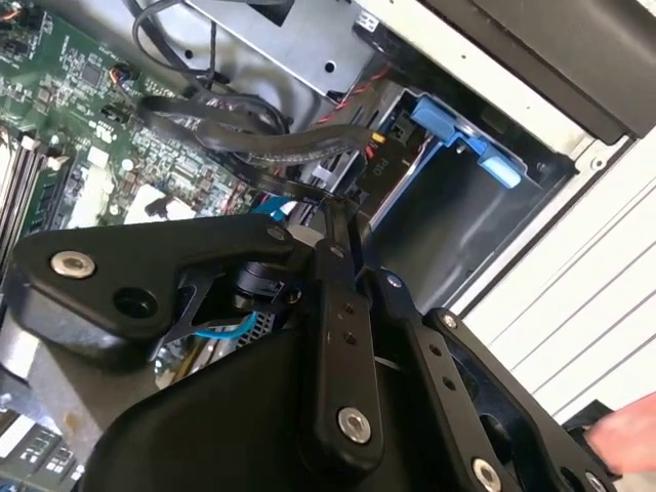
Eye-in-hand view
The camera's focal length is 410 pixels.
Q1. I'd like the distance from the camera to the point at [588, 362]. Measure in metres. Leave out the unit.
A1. 0.384

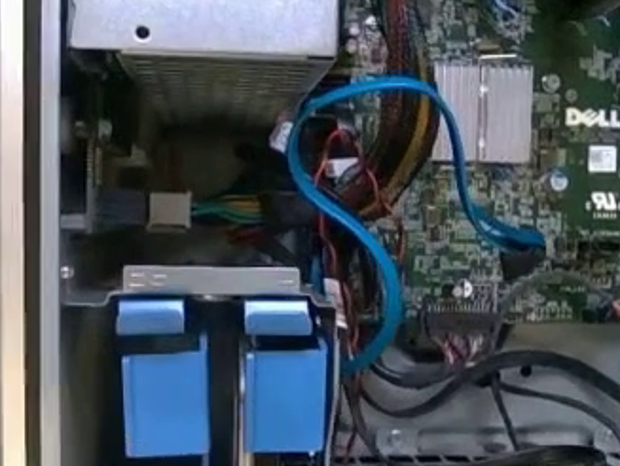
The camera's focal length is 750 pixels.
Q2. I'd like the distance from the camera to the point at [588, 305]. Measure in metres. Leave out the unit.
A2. 0.346

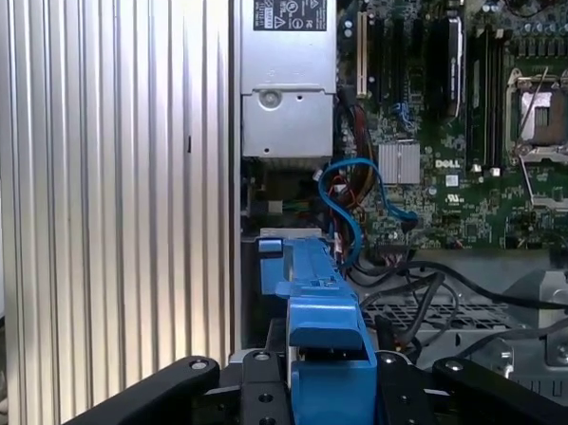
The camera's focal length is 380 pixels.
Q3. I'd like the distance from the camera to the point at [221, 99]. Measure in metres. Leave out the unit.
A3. 0.427

